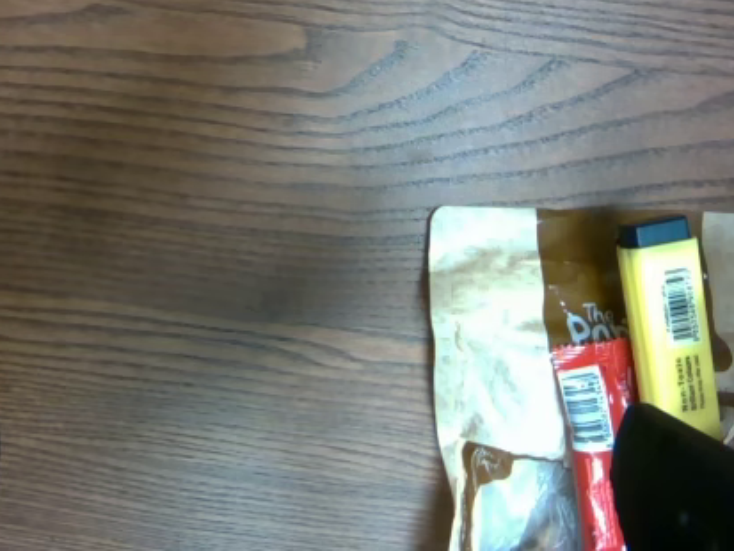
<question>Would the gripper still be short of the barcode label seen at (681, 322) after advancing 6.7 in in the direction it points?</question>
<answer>no</answer>
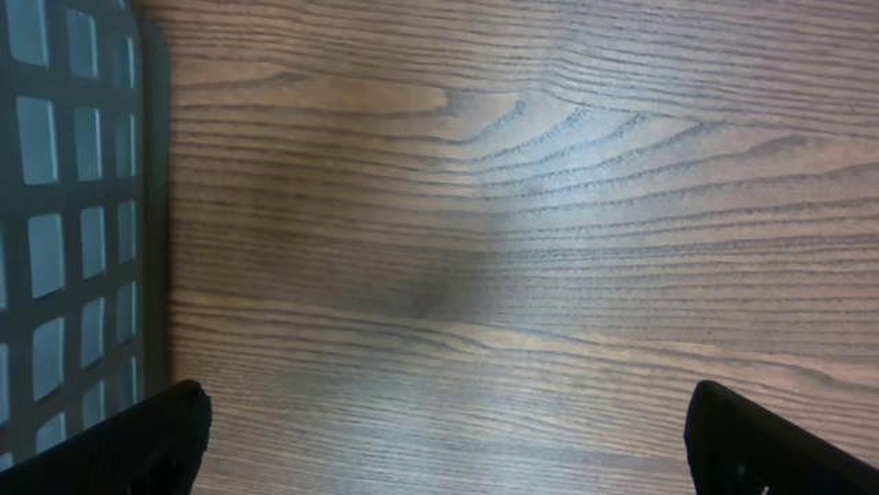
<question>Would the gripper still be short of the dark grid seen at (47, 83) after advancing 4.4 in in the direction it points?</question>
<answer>no</answer>
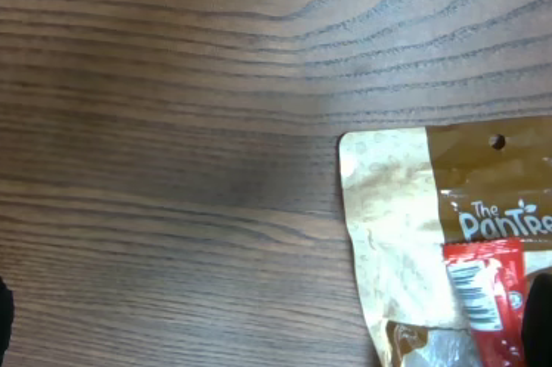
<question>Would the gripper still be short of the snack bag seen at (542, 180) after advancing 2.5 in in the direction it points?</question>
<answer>yes</answer>
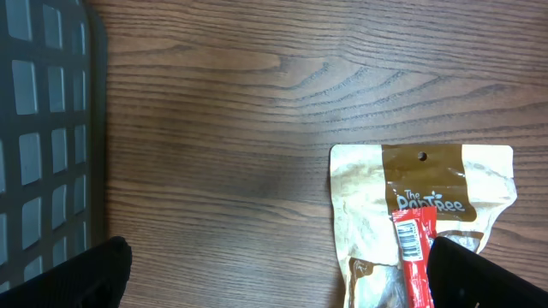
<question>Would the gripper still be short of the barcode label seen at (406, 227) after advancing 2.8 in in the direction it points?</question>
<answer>yes</answer>
